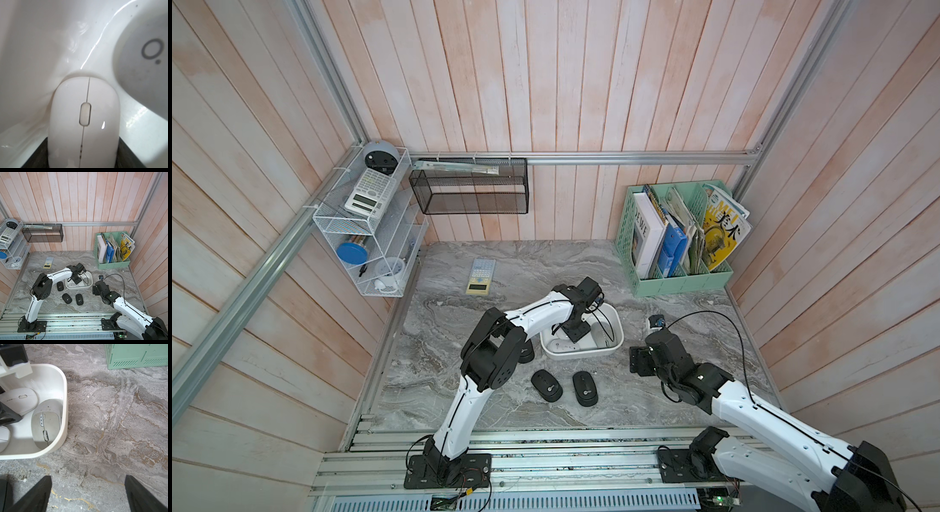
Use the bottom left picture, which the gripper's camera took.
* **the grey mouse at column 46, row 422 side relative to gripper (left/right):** left
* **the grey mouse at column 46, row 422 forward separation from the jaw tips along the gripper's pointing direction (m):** 0.10
